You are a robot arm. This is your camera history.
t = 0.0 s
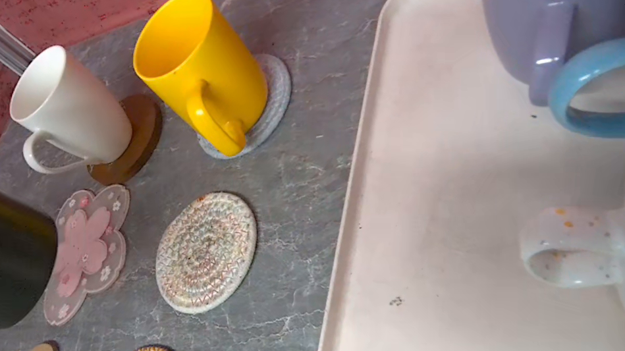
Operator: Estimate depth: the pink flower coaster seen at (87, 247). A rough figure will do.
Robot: around 484mm
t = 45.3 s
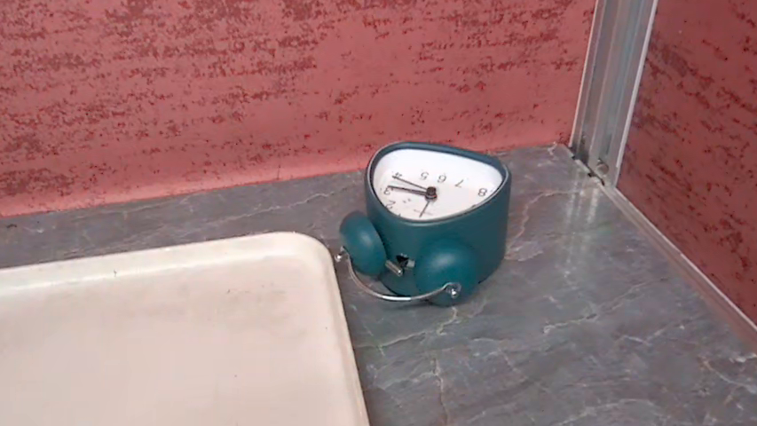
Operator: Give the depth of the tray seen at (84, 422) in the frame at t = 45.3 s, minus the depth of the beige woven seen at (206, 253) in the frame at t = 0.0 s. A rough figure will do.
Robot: -97mm
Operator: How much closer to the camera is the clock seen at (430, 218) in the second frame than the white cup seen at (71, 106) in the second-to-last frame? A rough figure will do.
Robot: 99mm
